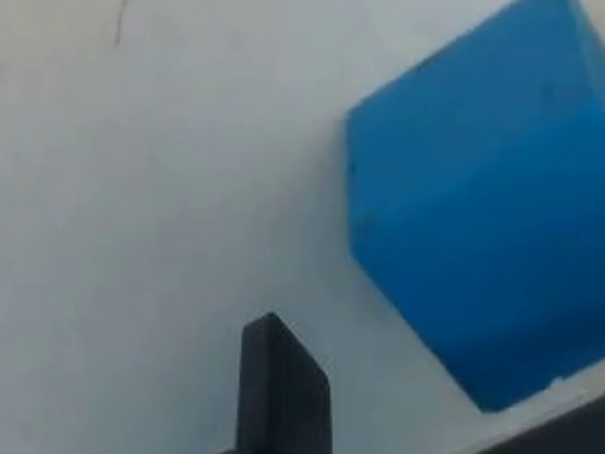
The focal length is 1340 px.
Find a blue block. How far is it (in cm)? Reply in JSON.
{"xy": [521, 222], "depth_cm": 23.1}
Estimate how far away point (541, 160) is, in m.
0.225
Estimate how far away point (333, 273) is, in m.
0.301
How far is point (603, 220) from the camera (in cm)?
23.1
